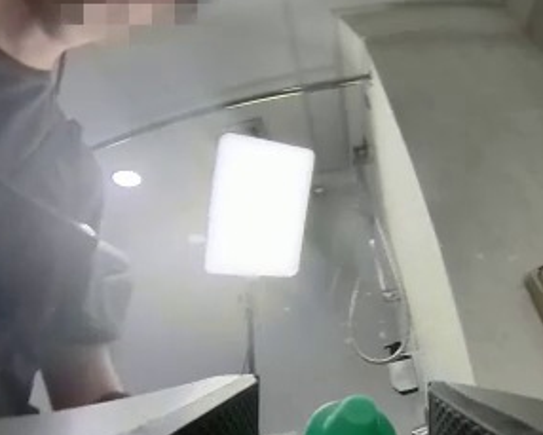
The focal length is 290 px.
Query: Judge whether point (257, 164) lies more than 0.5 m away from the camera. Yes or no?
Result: yes
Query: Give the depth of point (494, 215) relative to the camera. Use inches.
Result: 16.6
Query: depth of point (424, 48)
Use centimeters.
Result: 69.1
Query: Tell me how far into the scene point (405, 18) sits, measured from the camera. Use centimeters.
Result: 73.4
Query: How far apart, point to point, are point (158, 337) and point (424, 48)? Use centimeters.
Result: 156.1
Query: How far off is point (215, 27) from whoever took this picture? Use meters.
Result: 0.842
